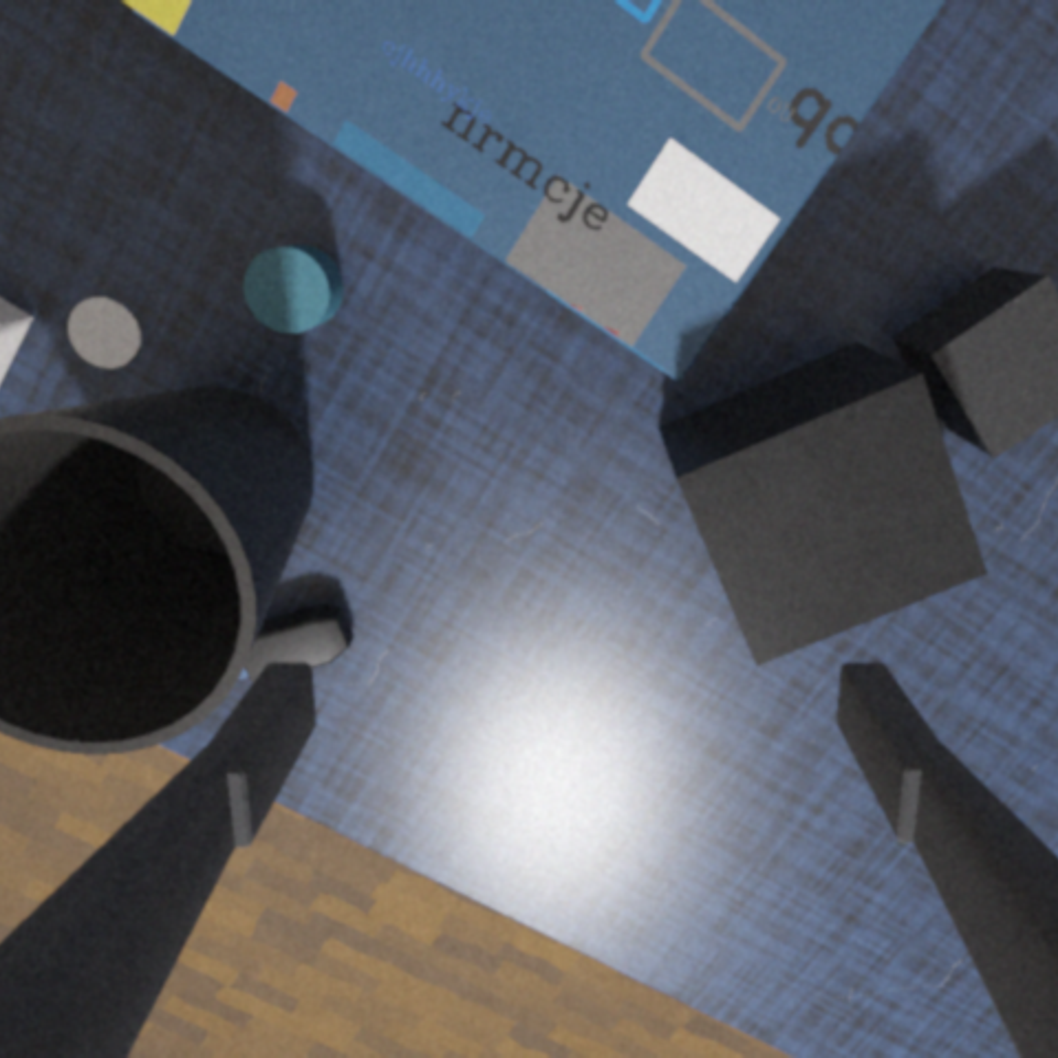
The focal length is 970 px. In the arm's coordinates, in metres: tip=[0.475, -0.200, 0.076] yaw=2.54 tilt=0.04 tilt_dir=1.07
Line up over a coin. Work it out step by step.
Coin: at (104, 331)
Where the gripper would land: (577, 464)
Error right in the image: about -0.134 m
Error up in the image: about 0.038 m
Image right, in the arm's axes = (cos(yaw), sin(yaw)) = (cos(2.54), sin(2.54)) = (-0.824, 0.566)
Image up, in the arm's axes = (-sin(yaw), cos(yaw)) = (-0.566, -0.824)
Move = error right * image right + error up * image up = -0.134 * (-0.824, 0.566) + 0.038 * (-0.566, -0.824) = (0.089, -0.107) m
Goal = tip + move = (0.475, -0.200) + (0.089, -0.107) = (0.564, -0.307) m
Length of the move = sqrt(0.089^2 + (-0.107)^2) = 0.139 m
Lined up already (within 0.02 m)? 0.139 >= 0.02, so no
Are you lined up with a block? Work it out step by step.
Block: at (825, 499)
Where the gripper would land: (577, 464)
Error right in the image: about 0.061 m
Error up in the image: about 0.007 m (measured in the arm's xy plane; from this camera angle, the point appears below the landing spot)
Image right, in the arm's axes = (cos(yaw), sin(yaw)) = (cos(2.54), sin(2.54)) = (-0.824, 0.566)
Image up, in the arm's axes = (-sin(yaw), cos(yaw)) = (-0.566, -0.824)
Move = error right * image right + error up * image up = 0.061 * (-0.824, 0.566) + 0.007 * (-0.566, -0.824) = (-0.054, 0.029) m
Goal = tip + move = (0.475, -0.200) + (-0.054, 0.029) = (0.421, -0.171) m
Length of the move = sqrt((-0.054)^2 + 0.029^2) = 0.061 m
Lined up (within 0.02 m)? 0.061 >= 0.02, so no
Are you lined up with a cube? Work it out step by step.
Cube: at (1001, 358)
Where the gripper would land: (577, 464)
Error right in the image: about 0.110 m
Error up in the image: about 0.039 m
Image right, in the arm's axes = (cos(yaw), sin(yaw)) = (cos(2.54), sin(2.54)) = (-0.824, 0.566)
Image up, in the arm's axes = (-sin(yaw), cos(yaw)) = (-0.566, -0.824)
Move = error right * image right + error up * image up = 0.110 * (-0.824, 0.566) + 0.039 * (-0.566, -0.824) = (-0.113, 0.030) m
Goal = tip + move = (0.475, -0.200) + (-0.113, 0.030) = (0.362, -0.170) m
Length of the move = sqrt((-0.113)^2 + 0.030^2) = 0.117 m
Lined up (within 0.02 m)? 0.117 >= 0.02, so no
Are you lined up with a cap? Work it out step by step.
Cap: at (294, 287)
Where the gripper would land: (577, 464)
Error right in the image: about -0.076 m
Error up in the image: about 0.052 m
Image right, in the arm's axes = (cos(yaw), sin(yaw)) = (cos(2.54), sin(2.54)) = (-0.824, 0.566)
Image up, in the arm's axes = (-sin(yaw), cos(yaw)) = (-0.566, -0.824)
Move = error right * image right + error up * image up = -0.076 * (-0.824, 0.566) + 0.052 * (-0.566, -0.824) = (0.033, -0.086) m
Goal = tip + move = (0.475, -0.200) + (0.033, -0.086) = (0.508, -0.286) m
Length of the move = sqrt(0.033^2 + (-0.086)^2) = 0.092 m
Lined up (within 0.02 m)? 0.092 >= 0.02, so no
